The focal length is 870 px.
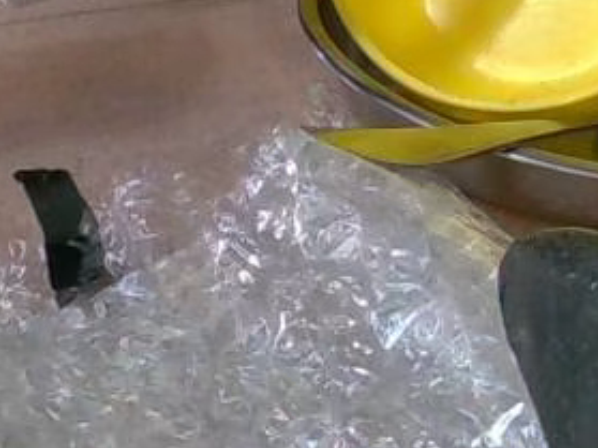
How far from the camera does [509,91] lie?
231 millimetres

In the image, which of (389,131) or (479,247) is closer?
(479,247)

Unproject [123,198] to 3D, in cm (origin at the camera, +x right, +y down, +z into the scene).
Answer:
(-4.6, -0.7, 22.0)

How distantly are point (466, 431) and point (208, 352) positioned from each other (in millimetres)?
45

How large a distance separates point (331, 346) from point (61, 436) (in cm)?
4.6

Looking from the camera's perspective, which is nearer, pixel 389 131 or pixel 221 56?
pixel 389 131

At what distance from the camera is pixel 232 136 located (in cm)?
25.4

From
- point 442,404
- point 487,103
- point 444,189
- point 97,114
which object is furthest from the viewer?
point 97,114

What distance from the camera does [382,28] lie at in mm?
245

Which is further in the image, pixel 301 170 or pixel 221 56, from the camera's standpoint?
pixel 221 56

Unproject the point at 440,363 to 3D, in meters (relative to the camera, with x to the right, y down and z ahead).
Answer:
(0.021, 0.021, 0.135)

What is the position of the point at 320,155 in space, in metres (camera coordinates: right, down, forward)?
(0.004, -0.014, 0.175)

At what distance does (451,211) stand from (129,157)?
0.115m

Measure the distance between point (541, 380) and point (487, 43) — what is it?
0.540 ft

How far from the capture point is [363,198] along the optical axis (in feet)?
0.538

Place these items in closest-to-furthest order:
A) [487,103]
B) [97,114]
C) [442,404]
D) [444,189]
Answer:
[442,404] < [444,189] < [487,103] < [97,114]

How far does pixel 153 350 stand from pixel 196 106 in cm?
13.4

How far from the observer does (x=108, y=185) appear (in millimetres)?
231

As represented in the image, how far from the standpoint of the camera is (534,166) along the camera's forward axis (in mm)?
197

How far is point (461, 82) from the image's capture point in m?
0.236

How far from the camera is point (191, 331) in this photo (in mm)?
151

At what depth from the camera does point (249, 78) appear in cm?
28.4

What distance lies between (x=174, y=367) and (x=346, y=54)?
12.3cm
